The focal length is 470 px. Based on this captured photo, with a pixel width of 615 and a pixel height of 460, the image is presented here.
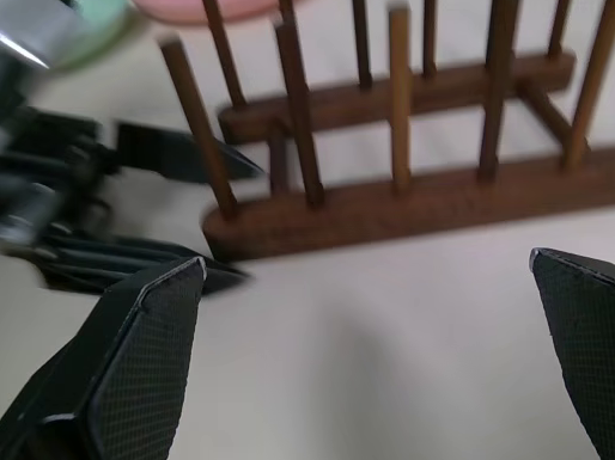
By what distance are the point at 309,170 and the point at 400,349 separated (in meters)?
0.079

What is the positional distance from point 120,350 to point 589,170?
20.6 centimetres

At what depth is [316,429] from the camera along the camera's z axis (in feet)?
0.521

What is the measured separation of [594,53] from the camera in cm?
16.9

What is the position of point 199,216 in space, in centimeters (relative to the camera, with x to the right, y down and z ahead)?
(-5.6, -0.7, 24.8)

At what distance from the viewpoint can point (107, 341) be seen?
65 millimetres

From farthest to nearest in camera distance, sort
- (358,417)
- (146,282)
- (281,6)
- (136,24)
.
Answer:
1. (136,24)
2. (281,6)
3. (358,417)
4. (146,282)

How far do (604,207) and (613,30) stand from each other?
0.077 m

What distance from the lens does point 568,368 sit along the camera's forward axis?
86 mm

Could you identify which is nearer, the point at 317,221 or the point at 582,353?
the point at 582,353

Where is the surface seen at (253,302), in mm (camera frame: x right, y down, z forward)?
(-23, 31, 204)

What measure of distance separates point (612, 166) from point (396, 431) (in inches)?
5.83

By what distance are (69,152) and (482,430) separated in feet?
0.608

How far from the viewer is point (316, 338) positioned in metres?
0.184

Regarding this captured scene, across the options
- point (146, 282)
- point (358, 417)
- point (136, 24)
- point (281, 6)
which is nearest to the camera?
point (146, 282)

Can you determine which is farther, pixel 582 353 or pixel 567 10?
pixel 567 10

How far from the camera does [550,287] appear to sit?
0.093m

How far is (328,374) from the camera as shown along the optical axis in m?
0.173

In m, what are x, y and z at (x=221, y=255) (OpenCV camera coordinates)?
(-0.038, 0.011, 0.214)

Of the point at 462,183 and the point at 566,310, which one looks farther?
the point at 462,183

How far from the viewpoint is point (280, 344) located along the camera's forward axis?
18.5cm

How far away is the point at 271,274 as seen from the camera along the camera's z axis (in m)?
0.214

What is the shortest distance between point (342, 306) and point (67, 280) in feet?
0.369
